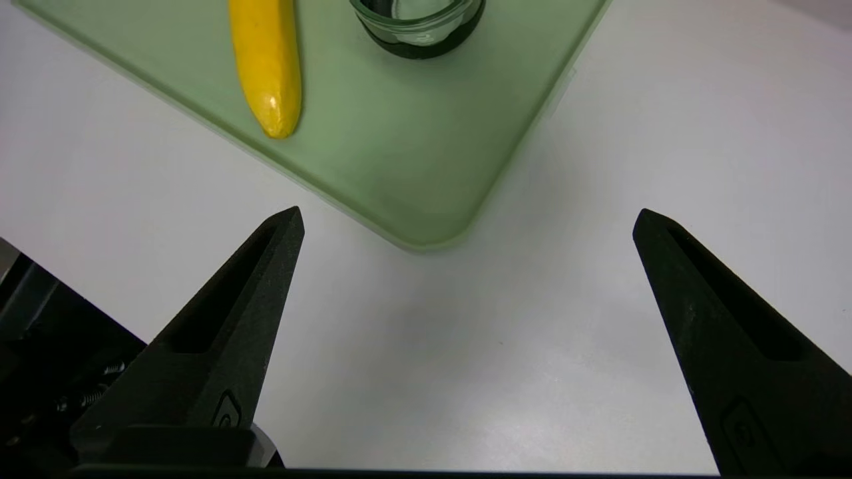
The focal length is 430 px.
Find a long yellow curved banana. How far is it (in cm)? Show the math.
Position in the image: (249, 32)
Opposite edges: (238, 70), (298, 64)
Size in pixels = sqrt((298 - 238)^2 + (70 - 64)^2) = 60 px
True size: about 3.4 cm
Distance from the camera = focal length * true size / size in pixels = 430 * 3.4 / 60 = 24.4 cm
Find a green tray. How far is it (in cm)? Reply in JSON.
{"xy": [401, 145], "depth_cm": 26.3}
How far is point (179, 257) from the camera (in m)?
0.278
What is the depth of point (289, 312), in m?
0.267
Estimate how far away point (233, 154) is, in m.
0.277
